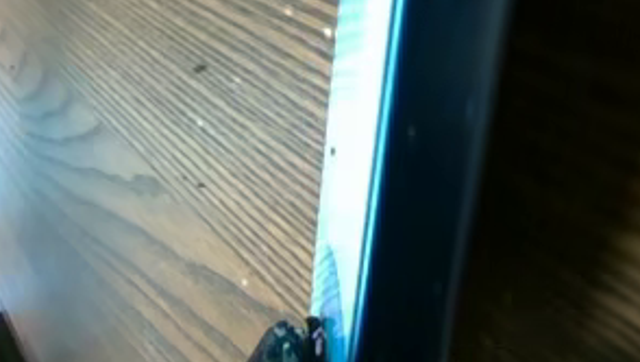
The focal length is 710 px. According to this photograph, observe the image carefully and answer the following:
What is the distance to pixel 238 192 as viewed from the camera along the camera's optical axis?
0.571ft

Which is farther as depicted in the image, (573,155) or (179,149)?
(179,149)

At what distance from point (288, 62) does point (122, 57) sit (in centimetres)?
9.4

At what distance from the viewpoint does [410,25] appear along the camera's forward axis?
0.196ft

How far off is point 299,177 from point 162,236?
83 mm

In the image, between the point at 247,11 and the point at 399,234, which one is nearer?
the point at 399,234

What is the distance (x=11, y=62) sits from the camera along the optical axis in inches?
13.27

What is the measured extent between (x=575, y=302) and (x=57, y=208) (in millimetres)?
263

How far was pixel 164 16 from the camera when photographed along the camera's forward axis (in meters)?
0.191

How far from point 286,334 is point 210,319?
0.397 ft

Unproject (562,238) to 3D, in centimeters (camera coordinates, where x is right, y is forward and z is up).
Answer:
(3.4, 9.7, -0.8)

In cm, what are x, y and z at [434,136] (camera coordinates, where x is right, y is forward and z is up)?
(1.0, 6.2, 0.4)

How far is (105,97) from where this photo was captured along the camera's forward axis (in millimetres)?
240

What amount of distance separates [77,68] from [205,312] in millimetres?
110

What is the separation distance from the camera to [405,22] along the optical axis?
0.196 ft

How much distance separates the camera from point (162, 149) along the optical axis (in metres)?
0.208

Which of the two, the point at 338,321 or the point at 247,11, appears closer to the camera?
the point at 338,321

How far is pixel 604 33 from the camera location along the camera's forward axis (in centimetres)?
8.5

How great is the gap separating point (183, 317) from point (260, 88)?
90 millimetres

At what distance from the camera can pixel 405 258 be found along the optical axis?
0.065m

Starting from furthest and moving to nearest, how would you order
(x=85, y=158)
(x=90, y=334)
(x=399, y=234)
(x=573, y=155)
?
(x=90, y=334) → (x=85, y=158) → (x=573, y=155) → (x=399, y=234)

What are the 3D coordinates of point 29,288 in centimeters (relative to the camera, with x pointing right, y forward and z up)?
(-15.4, 39.4, -5.6)

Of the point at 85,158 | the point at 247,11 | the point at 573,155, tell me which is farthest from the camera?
the point at 85,158
